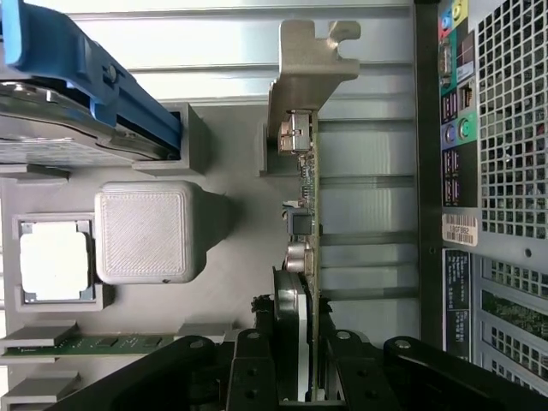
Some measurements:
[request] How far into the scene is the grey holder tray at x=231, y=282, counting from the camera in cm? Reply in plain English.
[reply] It's roughly 24 cm from the lens.
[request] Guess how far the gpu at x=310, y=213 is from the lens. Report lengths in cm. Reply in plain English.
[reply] That's 14 cm.
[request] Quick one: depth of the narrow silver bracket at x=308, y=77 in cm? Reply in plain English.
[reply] Maybe 11 cm.
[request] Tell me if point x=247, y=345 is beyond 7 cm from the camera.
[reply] Yes
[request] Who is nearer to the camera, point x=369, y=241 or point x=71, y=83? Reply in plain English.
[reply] Point x=71, y=83 is closer.
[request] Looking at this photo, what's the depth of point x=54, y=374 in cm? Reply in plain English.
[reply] It's roughly 23 cm from the lens.
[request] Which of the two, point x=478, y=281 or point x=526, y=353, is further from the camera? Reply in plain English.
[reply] It's point x=478, y=281.
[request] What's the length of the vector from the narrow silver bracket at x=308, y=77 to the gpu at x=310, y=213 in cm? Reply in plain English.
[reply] Roughly 6 cm.
